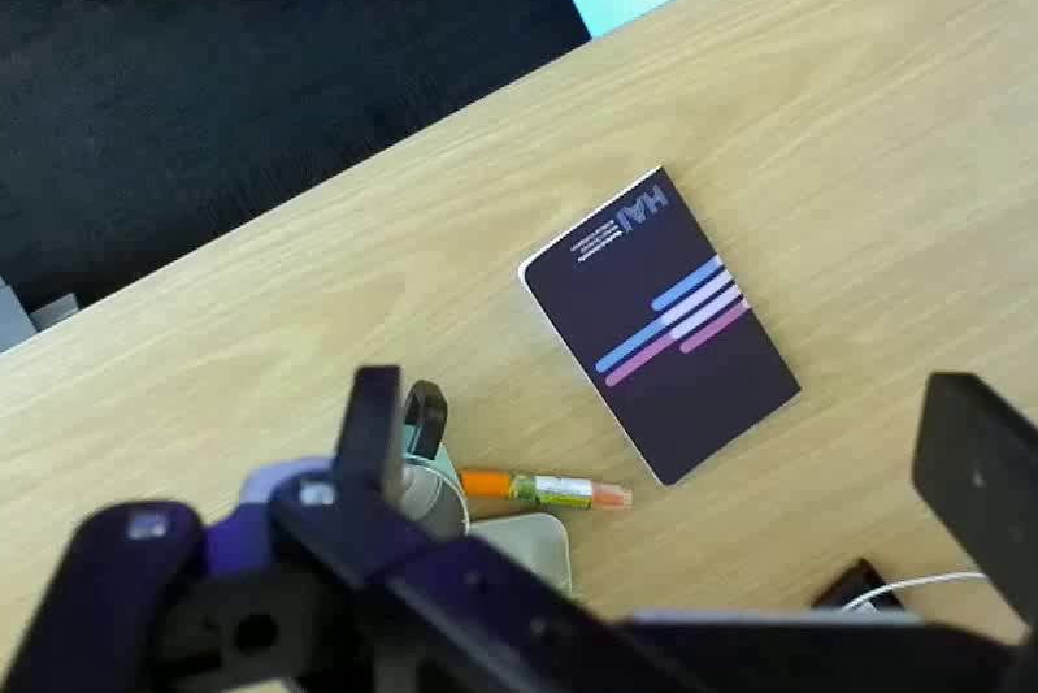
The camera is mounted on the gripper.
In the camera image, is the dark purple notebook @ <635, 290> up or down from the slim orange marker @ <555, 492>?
up
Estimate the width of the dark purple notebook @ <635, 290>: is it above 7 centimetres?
yes
